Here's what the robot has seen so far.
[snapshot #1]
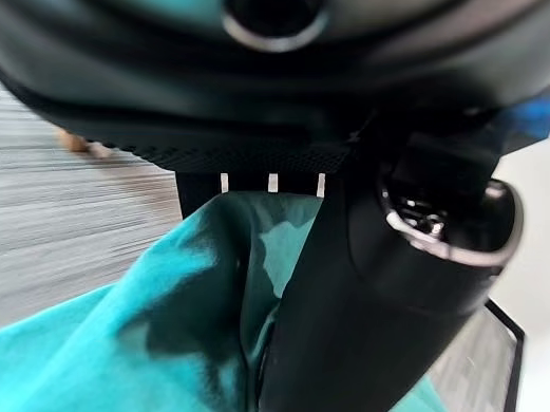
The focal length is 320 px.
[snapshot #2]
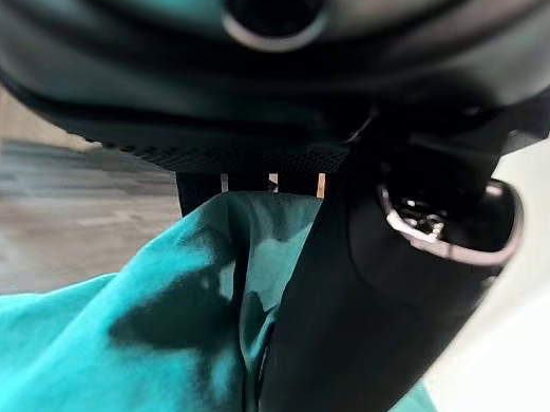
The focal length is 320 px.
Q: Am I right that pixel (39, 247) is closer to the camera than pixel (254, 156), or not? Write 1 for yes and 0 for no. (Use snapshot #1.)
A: 0
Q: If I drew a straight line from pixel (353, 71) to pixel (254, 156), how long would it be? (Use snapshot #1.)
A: roughly 3.0 centimetres
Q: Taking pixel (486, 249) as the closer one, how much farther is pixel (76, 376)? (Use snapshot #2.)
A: roughly 2.2 centimetres
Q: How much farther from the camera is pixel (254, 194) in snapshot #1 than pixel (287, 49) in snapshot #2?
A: 5.6 centimetres
